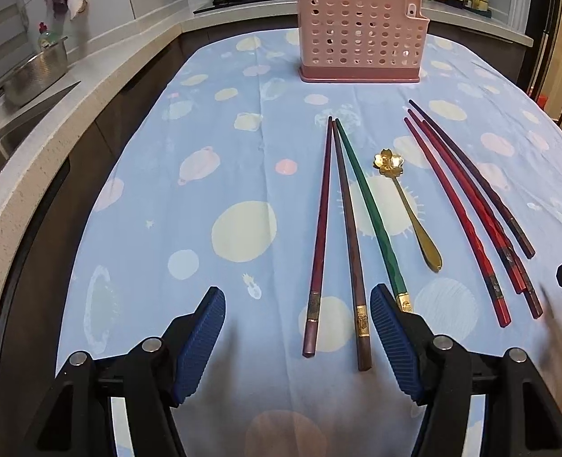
Depth of pixel (288, 333) from the viewer?
A. 15.7 cm
B. 8.4 cm

A.

Is the camera more than 30 cm away from pixel (466, 329)?
A. No
B. Yes

A.

Could you estimate how far pixel (354, 349) is from the camera?
A. 14.6 cm
B. 58.7 cm
C. 23.2 cm
D. 36.9 cm

A.

how far is it pixel (112, 215) to pixel (354, 349)
A. 15.2 cm
B. 23.7 cm

B.

What's the distance from my viewpoint to pixel (365, 341)?
A. 8.2 cm
B. 4.6 cm
C. 14.5 cm

C.

How much farther from the camera is pixel (281, 170) than pixel (213, 385)?
A. 38.5 cm
B. 19.4 cm
C. 4.9 cm
D. 9.7 cm

D.

